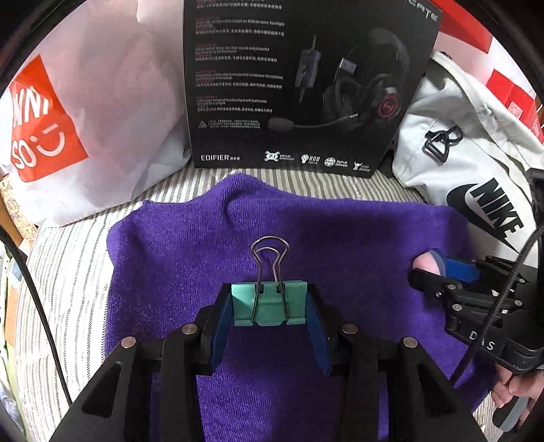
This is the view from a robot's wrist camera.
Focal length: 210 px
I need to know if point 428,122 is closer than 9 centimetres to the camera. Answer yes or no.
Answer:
No.
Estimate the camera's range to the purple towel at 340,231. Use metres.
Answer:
0.157 metres.
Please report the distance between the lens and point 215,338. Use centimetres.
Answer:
7.2 centimetres.
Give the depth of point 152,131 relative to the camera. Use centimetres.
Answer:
13.7 centimetres.
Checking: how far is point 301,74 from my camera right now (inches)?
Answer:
5.0 inches.
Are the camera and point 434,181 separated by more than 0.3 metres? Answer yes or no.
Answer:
No.
